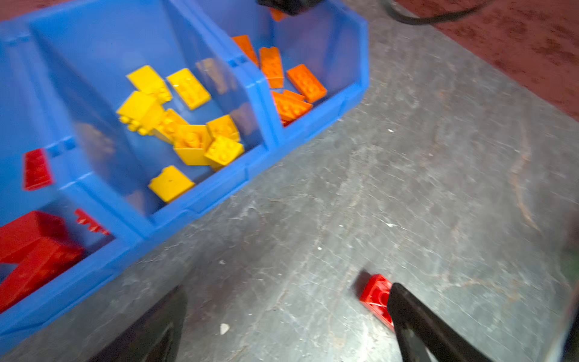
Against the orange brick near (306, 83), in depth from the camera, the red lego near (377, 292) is closer.
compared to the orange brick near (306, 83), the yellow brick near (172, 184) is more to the left in this shot.
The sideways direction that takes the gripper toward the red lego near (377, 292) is right.
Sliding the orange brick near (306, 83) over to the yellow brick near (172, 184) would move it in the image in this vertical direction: down.
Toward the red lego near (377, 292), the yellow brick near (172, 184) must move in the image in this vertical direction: down.
